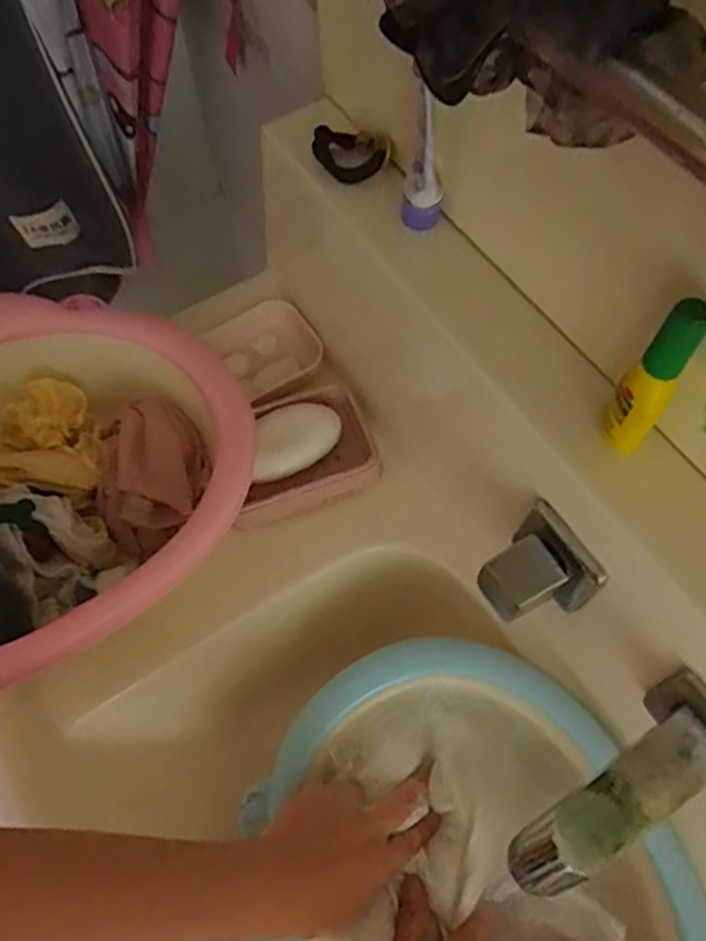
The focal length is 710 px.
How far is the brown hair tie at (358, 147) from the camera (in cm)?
49.3
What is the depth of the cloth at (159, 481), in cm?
52.3
